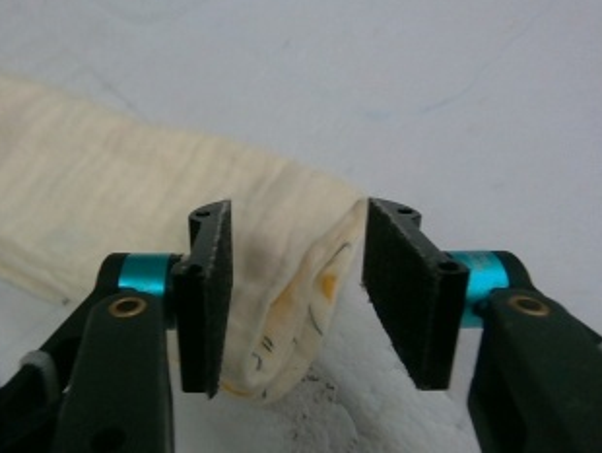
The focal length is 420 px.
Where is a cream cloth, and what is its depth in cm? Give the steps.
Pixel: (33, 181)
Endpoints: (40, 294), (107, 109)
Size in pixels = sqrt((107 - 40)**2 + (294 - 109)**2) = 197 px
Physical size ~ 6.8 cm
Depth = focal length * physical size / size in pixels = 420 * 6.8 / 197 = 14.5 cm
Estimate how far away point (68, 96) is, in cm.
15.9
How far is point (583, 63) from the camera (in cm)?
16.2
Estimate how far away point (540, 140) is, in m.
0.147
